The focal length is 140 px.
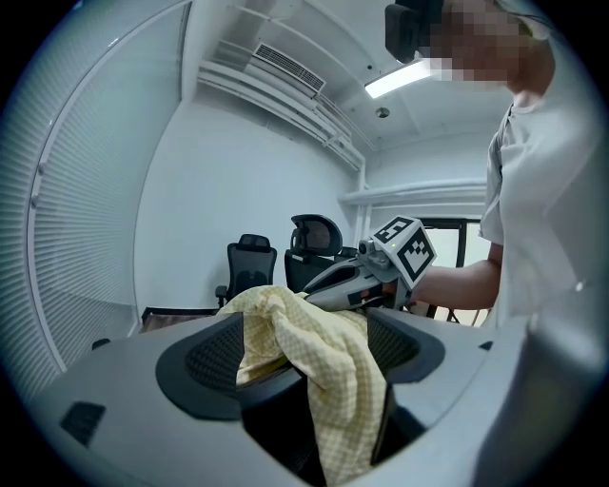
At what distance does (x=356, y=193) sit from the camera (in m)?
2.491

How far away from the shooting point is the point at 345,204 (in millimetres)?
2923

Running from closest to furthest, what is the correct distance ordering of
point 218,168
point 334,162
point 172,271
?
point 172,271 < point 218,168 < point 334,162

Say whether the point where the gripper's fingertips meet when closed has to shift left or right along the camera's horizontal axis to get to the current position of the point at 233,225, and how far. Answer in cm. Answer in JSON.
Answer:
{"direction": "left", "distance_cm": 89.6}

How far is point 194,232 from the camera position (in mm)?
1359

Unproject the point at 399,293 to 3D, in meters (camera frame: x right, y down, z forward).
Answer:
(0.121, 0.067, 0.162)

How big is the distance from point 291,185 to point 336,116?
1409 millimetres

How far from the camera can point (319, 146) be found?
95.01 inches

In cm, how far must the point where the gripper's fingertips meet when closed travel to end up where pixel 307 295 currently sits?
9.2

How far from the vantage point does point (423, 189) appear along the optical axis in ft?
5.467

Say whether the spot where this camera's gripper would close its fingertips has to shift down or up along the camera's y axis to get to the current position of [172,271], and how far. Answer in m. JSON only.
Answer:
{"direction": "down", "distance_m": 0.267}

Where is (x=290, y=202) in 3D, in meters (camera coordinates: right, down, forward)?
(-0.227, -0.611, 2.138)

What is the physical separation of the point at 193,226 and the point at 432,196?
10.401 feet

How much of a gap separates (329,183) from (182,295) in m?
2.877

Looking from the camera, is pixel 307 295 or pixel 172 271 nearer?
pixel 307 295

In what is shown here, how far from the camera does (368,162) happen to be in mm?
2725

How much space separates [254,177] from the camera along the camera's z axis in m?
1.775

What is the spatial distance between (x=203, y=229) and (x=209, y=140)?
1.114 metres

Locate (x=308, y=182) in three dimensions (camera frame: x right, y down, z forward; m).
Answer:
(0.053, -1.015, 2.319)

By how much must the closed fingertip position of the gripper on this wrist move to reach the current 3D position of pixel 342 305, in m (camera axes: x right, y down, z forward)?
(0.040, 0.031, 0.067)

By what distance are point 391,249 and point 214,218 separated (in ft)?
5.914

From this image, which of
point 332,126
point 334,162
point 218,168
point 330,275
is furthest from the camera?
point 334,162

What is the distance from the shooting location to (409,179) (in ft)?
6.799

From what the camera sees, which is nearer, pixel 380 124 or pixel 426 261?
pixel 426 261

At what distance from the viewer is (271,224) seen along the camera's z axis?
1.974 metres

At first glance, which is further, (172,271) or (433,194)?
(433,194)

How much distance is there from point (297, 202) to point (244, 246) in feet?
3.821
